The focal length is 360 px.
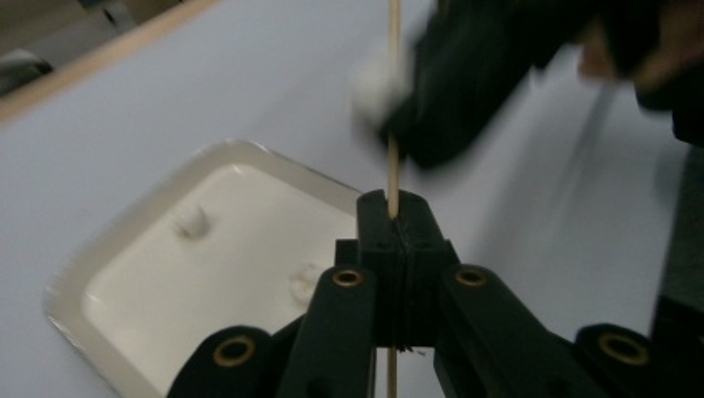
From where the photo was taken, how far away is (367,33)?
363 mm

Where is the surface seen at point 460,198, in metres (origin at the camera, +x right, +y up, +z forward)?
(0.068, 0.001, 0.226)

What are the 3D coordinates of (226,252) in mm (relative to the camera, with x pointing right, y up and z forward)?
(-76, -32, 218)

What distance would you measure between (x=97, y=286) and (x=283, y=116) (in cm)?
17.4

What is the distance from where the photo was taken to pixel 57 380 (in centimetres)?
18.4

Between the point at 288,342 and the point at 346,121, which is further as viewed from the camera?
the point at 346,121

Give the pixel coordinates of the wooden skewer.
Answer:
(394, 174)

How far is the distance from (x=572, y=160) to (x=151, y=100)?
349 millimetres

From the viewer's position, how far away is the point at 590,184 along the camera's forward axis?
8.70 inches

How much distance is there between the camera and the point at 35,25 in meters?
1.193

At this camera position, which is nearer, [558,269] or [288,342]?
[288,342]

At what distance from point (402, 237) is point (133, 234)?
0.208 m

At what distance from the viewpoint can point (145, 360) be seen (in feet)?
0.600

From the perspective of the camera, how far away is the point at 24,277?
0.225 metres

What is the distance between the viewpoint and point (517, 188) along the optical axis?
0.226m

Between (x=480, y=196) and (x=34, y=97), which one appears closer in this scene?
(x=480, y=196)

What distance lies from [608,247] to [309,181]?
0.175m

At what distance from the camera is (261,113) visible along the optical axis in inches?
11.88
